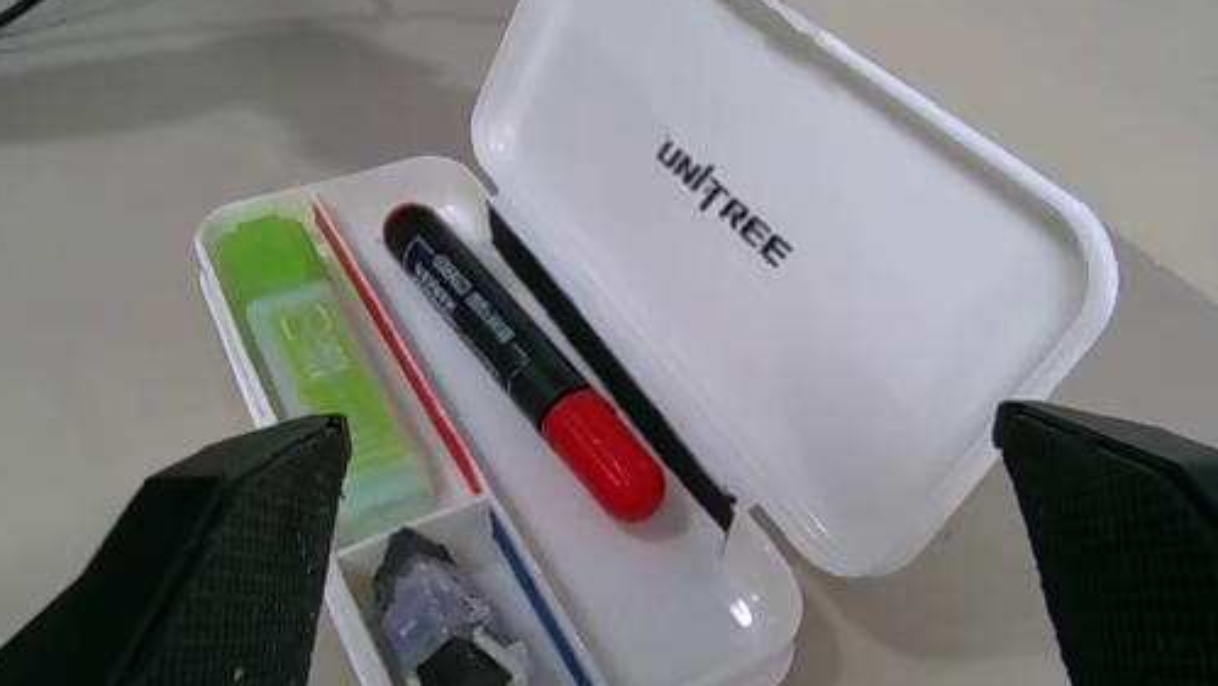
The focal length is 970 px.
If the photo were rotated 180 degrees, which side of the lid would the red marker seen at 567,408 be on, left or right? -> right
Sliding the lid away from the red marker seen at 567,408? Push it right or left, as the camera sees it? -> right
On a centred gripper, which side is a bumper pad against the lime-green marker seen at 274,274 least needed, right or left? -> right
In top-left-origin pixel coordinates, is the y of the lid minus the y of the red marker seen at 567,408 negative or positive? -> negative
